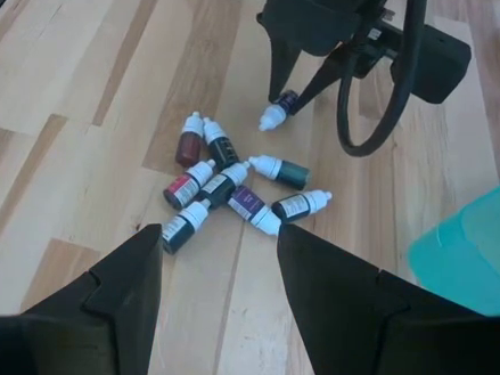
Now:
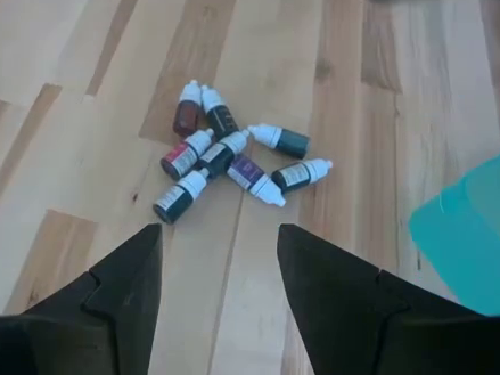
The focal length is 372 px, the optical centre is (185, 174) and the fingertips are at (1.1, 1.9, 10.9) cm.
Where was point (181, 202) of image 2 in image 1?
[183, 233]
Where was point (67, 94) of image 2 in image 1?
[73, 124]
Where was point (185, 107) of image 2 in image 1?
[187, 139]
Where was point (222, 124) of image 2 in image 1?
[224, 156]
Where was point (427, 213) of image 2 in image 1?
[425, 245]
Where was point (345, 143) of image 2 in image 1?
[344, 175]
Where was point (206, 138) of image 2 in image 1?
[208, 169]
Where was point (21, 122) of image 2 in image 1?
[27, 151]
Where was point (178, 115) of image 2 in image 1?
[180, 146]
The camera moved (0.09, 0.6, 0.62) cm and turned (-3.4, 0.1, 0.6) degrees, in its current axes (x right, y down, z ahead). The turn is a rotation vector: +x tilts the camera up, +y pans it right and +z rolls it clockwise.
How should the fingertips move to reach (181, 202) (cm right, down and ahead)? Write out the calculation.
Match in image 1: (183, 233)
Lens distortion: small
Without the rotation = (183, 233) rotated by (3.4, -0.1, -0.6) degrees = (183, 211)
Shift in y = 211 - 202 = 9 px, too small to triangulate
Depth by eye ≈ 25.4 cm
Right of the camera = (x - centre x) * depth / focal length = (181 - 185) * 25.4 / 372 = -0.3 cm
Down from the camera = (y - centre y) * depth / focal length = (202 - 174) * 25.4 / 372 = 1.9 cm
Offset = (right, down, depth) - fingertips = (-0.3, 1.9, 25.4) - (1.1, 1.9, 10.9) = (-1.4, 0.0, 14.5) cm
Is that point where the fingertips would close? no
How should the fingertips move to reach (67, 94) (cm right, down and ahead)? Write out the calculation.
Match in image 1: (73, 124)
Lens distortion: small
Without the rotation = (73, 124) rotated by (3.4, -0.1, -0.6) degrees = (71, 102)
Shift in y = 102 - 94 = 8 px, too small to triangulate
Depth by eye ≈ 29.9 cm
Right of the camera = (x - centre x) * depth / focal length = (67 - 185) * 29.9 / 372 = -9.5 cm
Down from the camera = (y - centre y) * depth / focal length = (94 - 174) * 29.9 / 372 = -6.4 cm
Offset = (right, down, depth) - fingertips = (-9.5, -6.4, 29.9) - (1.1, 1.9, 10.9) = (-10.6, -8.3, 19.0) cm
Is that point where the fingertips would close? no
